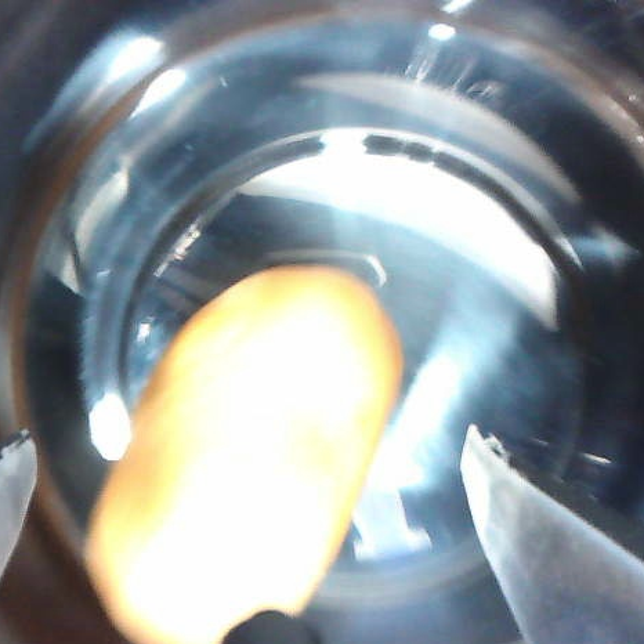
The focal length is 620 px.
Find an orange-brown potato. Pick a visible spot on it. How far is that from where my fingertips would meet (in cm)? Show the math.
Where the fingertips would meet: pixel (261, 449), depth ≈ 13.4 cm
Orange-brown potato: pixel (252, 442), depth ≈ 11.8 cm
Ahead = object depth − fingertip depth = 11.8 − 13.4 = -1.6 cm
Right of the fingertips ≈ -0.2 cm
Down from the fingertips ≈ -0.4 cm
Total distance = √(ahead² + right² + down²) = √((-1.6)² + (-0.2)² + (-0.4)²) = 1.7 cm
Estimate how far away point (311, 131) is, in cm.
18.6
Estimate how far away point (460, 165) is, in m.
0.185
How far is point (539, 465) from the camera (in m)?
0.192
